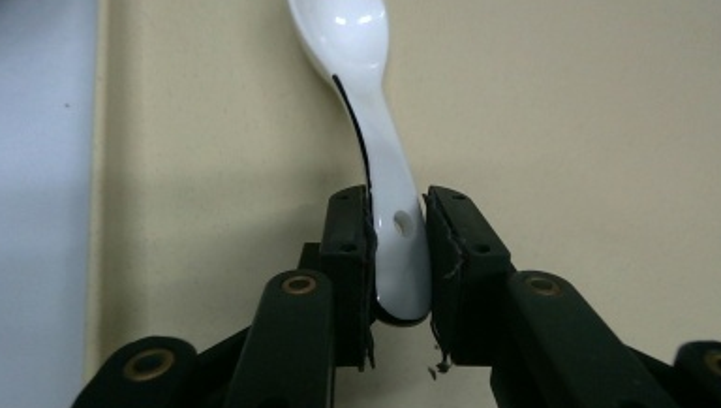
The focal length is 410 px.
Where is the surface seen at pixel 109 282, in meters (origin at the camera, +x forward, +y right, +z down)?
(0.096, -0.060, 0.019)

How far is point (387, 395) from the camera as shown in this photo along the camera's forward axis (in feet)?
0.34

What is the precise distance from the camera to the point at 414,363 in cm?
10.8

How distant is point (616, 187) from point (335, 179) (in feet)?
0.36

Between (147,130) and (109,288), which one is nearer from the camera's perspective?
(109,288)

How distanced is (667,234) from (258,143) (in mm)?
151

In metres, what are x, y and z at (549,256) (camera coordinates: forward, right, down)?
(0.133, 0.062, 0.017)

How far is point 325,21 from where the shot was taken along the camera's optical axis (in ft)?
0.41

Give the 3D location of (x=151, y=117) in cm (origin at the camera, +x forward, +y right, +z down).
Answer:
(11.9, -6.2, -2.5)

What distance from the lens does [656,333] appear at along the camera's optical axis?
131 mm

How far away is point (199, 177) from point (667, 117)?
19.6 cm

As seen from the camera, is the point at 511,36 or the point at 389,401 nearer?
the point at 389,401

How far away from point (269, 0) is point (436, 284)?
12.3 cm

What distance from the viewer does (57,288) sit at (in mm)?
97

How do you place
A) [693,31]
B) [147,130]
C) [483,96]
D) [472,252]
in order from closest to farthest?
[472,252] < [147,130] < [483,96] < [693,31]

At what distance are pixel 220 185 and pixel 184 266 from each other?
25mm

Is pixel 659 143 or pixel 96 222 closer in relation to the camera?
pixel 96 222

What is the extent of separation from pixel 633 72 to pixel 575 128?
57 millimetres

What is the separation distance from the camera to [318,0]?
127 millimetres

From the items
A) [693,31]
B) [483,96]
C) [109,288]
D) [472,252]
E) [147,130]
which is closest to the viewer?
[472,252]

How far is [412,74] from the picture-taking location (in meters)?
0.15

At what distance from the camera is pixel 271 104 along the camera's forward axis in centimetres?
13.2

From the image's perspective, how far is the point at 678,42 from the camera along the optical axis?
8.23 inches
